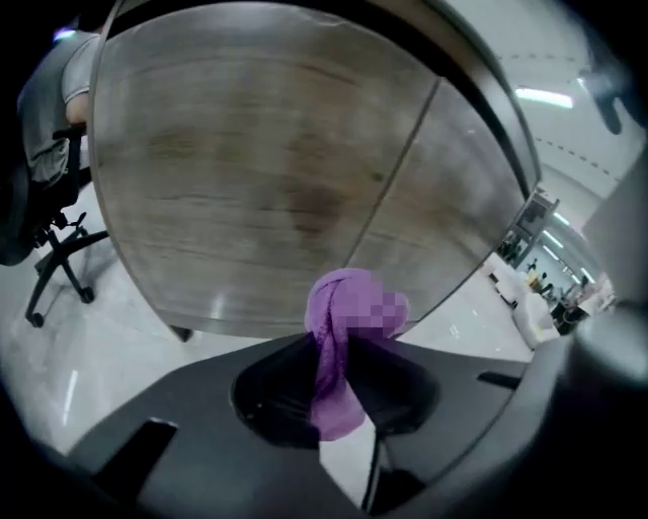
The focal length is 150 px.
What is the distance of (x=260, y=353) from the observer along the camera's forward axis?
6.3 centimetres

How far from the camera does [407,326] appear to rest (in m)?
0.47

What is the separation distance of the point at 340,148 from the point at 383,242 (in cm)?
13.0

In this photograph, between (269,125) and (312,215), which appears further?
(312,215)

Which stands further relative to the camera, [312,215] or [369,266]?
[369,266]

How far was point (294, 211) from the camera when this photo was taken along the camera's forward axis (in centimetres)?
15.2

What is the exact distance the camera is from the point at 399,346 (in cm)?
6.6

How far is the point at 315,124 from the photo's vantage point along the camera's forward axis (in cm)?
10.1

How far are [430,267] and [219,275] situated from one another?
1.178 ft

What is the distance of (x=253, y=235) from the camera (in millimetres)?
162

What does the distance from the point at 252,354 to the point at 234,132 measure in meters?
0.16

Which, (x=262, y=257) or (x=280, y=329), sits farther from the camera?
(x=280, y=329)

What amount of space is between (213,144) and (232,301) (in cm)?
23.2

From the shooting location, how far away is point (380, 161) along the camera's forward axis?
12.9cm

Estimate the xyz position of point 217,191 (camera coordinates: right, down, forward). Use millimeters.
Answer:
(-104, -64, 121)

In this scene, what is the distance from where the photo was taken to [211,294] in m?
0.21

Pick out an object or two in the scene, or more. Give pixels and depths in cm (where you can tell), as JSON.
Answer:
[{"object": "cabinet doors", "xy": [253, 171], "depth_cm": 11.8}, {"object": "purple cloth", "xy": [331, 390]}]

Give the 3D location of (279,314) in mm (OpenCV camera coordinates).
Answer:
(-91, 112, 284)
